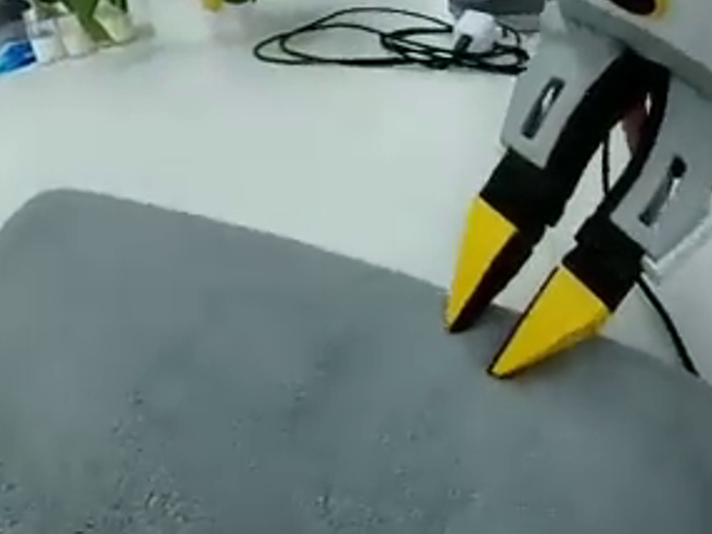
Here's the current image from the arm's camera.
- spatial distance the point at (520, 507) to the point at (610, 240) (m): 0.09
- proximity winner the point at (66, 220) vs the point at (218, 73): point at (66, 220)
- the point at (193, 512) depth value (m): 0.13
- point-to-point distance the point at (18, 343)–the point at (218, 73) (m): 0.38
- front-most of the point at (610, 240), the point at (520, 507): point at (520, 507)
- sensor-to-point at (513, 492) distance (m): 0.15
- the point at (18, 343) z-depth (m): 0.18
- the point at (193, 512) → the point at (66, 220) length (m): 0.19
